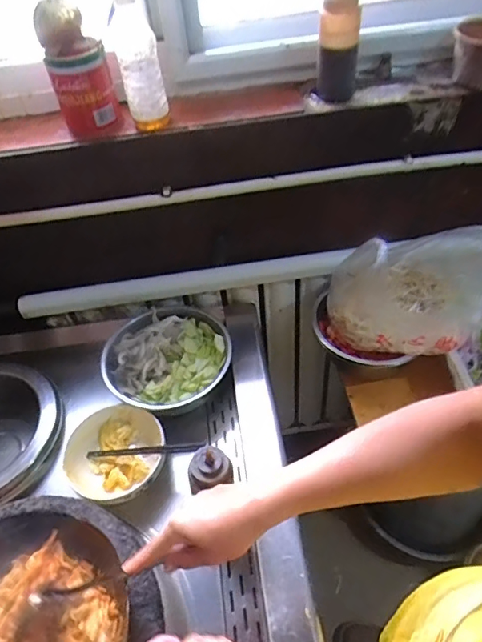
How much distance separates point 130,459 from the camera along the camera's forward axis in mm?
841

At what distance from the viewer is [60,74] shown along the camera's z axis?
74.5cm

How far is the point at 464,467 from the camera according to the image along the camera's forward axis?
43.1 centimetres

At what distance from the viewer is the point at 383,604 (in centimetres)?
129.3

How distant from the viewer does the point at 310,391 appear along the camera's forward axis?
1393mm

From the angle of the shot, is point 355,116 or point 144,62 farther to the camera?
point 355,116

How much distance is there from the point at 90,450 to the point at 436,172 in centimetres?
85.3

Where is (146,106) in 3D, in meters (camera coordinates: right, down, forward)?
(-0.153, -0.345, 0.779)

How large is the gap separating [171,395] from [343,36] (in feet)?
2.144

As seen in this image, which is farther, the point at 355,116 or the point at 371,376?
the point at 371,376

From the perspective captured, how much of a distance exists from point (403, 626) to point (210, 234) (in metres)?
0.753

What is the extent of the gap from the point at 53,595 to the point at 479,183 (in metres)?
1.094

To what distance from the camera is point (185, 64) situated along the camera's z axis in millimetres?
825

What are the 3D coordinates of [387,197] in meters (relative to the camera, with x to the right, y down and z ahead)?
(0.307, -0.260, 1.017)

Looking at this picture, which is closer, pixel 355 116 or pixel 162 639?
pixel 162 639

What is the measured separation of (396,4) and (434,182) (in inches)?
14.53

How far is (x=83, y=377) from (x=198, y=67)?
67.4 cm

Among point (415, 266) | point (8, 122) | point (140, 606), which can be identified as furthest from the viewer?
point (415, 266)

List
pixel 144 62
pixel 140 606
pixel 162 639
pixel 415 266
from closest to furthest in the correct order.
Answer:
pixel 162 639
pixel 140 606
pixel 144 62
pixel 415 266

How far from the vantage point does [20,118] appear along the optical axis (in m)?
0.865

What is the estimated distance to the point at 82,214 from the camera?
0.926 m

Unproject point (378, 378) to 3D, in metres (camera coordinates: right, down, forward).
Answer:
(0.278, 0.116, 0.978)

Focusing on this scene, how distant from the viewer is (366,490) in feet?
1.523
